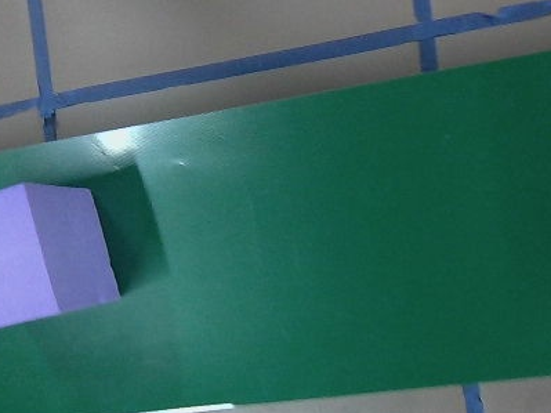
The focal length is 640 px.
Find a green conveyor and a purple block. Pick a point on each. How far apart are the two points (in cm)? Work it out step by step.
Green conveyor: pixel (537, 214), depth: about 29.9 cm
Purple block: pixel (15, 254), depth: about 28.5 cm
Offset across the image: about 23.9 cm
Depth offset = 29.9 - 28.5 = 1.4 cm
Straight-line distance = sqrt(offset across the image^2 + depth offset^2) = sqrt(23.9^2 + 1.4^2) = 23.9 cm
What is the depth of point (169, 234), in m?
0.331
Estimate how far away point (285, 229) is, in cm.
32.0
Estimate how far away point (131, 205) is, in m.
0.333
